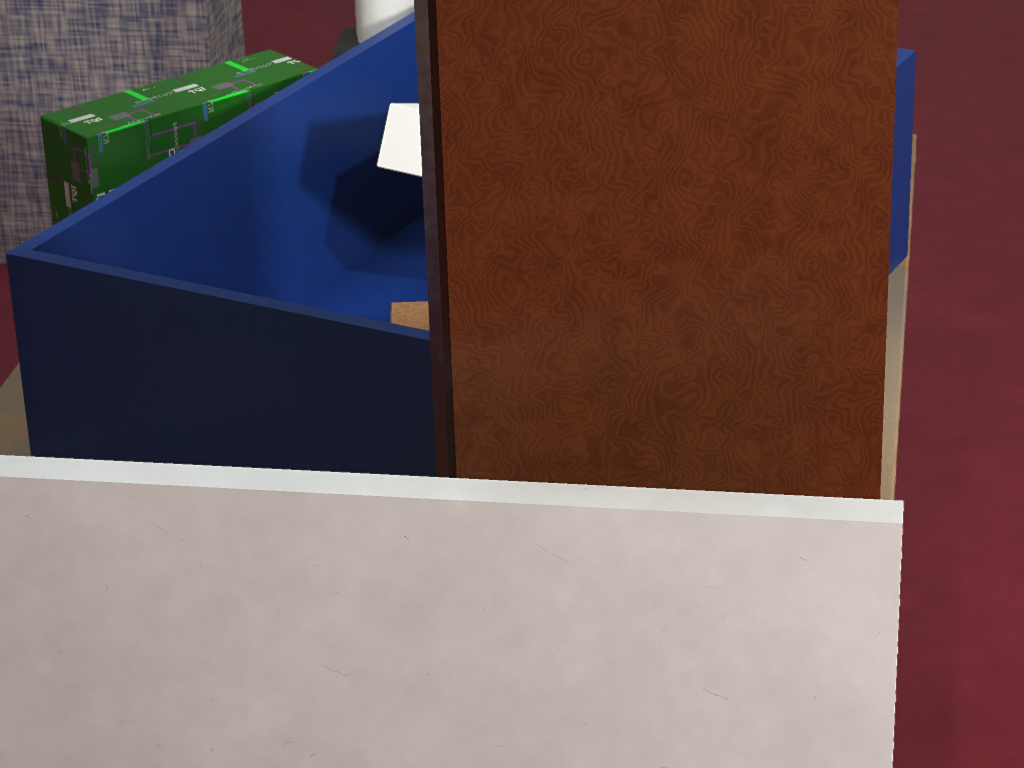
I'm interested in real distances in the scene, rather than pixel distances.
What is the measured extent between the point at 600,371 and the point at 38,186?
258.9 centimetres

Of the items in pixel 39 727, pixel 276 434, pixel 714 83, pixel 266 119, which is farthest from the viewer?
pixel 266 119

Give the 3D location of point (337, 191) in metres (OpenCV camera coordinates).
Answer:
(-0.135, -0.149, 2.050)

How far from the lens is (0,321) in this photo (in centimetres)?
359.1

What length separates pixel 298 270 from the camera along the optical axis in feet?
6.629

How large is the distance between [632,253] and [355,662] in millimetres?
225

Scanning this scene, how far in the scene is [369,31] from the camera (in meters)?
2.186

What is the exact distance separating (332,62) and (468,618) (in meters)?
0.913

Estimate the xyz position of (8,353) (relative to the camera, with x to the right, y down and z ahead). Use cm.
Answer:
(-66.6, -4.0, 350.0)

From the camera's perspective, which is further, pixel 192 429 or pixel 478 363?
pixel 192 429

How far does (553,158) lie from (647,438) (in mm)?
148

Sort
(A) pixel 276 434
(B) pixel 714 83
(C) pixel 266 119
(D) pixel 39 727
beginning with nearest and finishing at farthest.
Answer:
(B) pixel 714 83
(D) pixel 39 727
(A) pixel 276 434
(C) pixel 266 119

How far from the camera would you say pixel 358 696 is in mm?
1218

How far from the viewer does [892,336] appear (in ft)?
6.414

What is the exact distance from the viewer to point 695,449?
123.9cm

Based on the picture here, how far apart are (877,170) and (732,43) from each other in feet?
0.299

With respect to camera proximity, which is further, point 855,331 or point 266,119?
point 266,119

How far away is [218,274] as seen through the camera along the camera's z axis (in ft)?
6.302

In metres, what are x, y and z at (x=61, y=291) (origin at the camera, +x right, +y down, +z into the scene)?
(-0.290, -0.059, 1.702)

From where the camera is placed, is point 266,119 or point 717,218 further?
point 266,119

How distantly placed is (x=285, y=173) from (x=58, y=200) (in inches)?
6.94

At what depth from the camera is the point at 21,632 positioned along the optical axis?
123.2 cm

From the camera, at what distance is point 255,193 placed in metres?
1.945
